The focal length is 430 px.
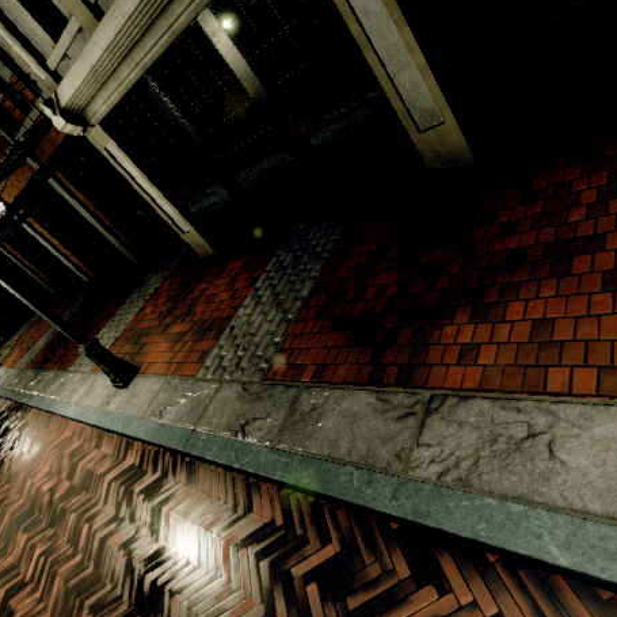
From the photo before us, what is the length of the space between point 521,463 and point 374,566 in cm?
107

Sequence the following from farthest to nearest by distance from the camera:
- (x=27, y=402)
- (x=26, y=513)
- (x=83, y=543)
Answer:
(x=27, y=402) > (x=26, y=513) > (x=83, y=543)

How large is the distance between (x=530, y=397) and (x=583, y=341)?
0.51 m

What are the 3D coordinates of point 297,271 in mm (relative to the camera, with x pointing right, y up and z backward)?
(-169, 488, -5690)

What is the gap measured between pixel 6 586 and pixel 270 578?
394cm

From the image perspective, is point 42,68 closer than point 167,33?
No

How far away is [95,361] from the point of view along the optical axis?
6.14m

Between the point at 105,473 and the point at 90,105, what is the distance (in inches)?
215

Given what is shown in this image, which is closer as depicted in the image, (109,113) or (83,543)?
(83,543)

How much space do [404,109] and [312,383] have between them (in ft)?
10.1

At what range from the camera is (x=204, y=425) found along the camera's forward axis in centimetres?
454

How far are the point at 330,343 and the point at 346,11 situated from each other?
10.6 ft

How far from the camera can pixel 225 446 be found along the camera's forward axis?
408 centimetres

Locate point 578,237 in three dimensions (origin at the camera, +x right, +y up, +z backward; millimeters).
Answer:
(2006, 540, -3460)

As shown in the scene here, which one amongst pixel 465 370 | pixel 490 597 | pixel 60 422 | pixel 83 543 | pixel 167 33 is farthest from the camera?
pixel 60 422

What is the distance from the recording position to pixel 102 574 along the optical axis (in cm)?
409

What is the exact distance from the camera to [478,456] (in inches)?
107

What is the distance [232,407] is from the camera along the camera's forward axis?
4.46 m

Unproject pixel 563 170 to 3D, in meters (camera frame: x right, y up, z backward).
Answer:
(2.26, 1.25, -4.08)

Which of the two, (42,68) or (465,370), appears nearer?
(465,370)

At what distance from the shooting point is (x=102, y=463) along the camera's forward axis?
18.2 feet

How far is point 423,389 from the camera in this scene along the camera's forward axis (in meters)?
3.27

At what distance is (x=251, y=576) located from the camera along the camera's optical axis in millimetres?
3184
